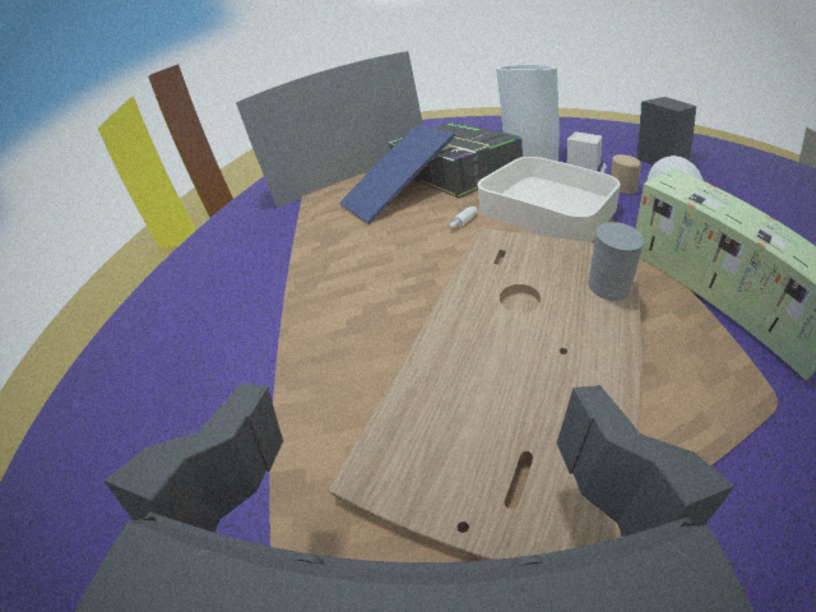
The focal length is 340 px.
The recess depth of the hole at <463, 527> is 0.4 in.
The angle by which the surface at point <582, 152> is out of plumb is 0°.
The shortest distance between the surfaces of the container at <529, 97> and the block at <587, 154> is 0.5 in.
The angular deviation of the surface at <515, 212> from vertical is 0°.
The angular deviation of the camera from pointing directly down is 48°.
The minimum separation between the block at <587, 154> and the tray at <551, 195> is 2.3 in.
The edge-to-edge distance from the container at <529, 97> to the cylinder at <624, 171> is 2.8 in.
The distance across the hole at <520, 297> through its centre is 1.0 in.
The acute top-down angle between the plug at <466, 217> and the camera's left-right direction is 47°.
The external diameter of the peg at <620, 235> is 1.1 in.
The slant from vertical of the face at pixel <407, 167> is 65°.
